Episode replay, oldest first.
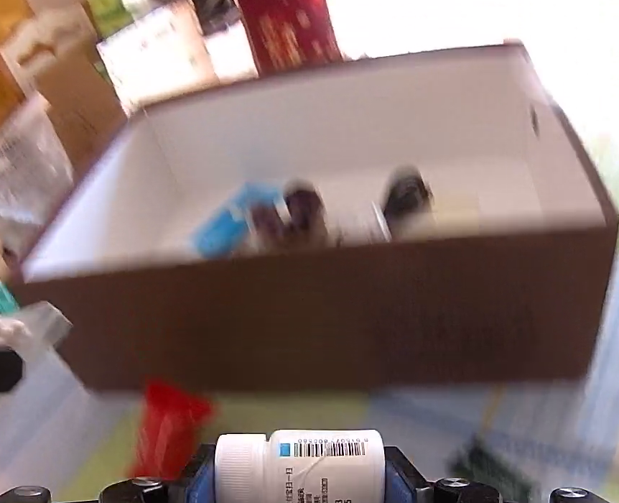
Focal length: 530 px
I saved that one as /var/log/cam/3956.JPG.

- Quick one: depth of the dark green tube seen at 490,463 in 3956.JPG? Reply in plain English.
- 254 millimeters from the camera.
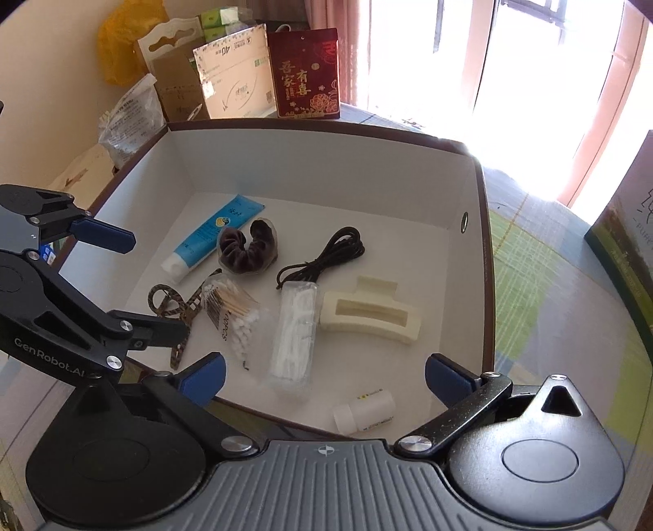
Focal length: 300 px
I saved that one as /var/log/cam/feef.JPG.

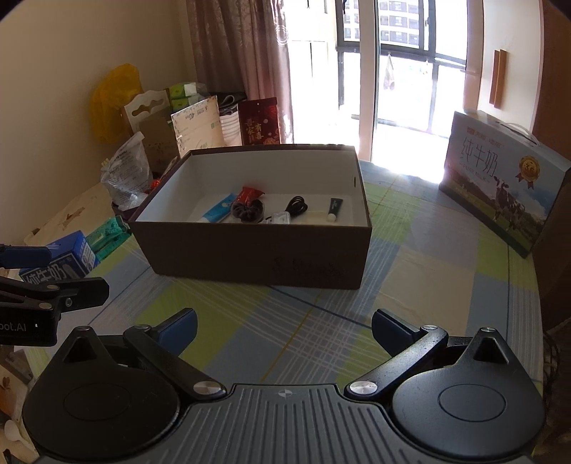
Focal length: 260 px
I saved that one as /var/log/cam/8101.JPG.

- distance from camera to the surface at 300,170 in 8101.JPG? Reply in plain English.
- Its depth is about 525 millimeters.
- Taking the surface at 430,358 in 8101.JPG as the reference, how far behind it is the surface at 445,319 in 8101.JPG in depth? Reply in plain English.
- by 250 millimeters
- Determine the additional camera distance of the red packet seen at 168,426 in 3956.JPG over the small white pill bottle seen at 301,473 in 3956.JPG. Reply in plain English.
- Depth difference is 174 millimeters.
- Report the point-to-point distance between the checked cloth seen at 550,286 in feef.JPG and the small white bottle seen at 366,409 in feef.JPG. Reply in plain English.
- approx 263 millimeters
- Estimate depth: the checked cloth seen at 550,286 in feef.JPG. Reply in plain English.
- It's roughly 289 millimeters from the lens.
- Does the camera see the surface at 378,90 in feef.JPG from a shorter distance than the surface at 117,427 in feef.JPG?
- nope
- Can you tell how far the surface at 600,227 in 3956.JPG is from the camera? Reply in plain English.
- Looks like 210 millimeters.
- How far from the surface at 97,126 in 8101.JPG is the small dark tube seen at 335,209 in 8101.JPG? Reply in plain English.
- Roughly 1578 millimeters.
